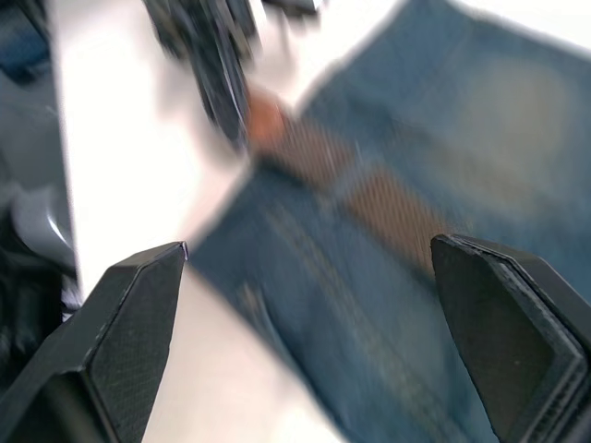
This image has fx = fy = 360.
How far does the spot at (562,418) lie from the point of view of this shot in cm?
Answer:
~5.7cm.
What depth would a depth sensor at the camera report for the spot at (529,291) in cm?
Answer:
~6.4cm.
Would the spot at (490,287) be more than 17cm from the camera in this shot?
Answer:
No.
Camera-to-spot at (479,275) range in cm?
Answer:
~7.5cm.
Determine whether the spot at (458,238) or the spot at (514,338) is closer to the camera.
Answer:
The spot at (514,338).
